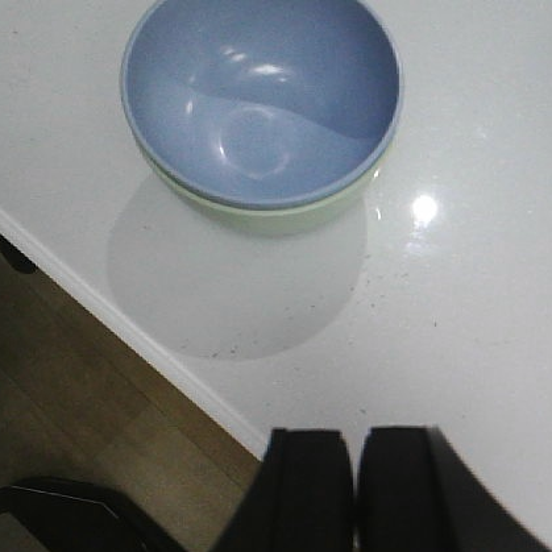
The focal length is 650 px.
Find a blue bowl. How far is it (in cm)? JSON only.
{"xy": [262, 102], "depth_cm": 37.4}
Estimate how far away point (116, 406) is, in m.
1.087
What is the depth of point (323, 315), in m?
0.344
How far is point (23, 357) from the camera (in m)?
1.113
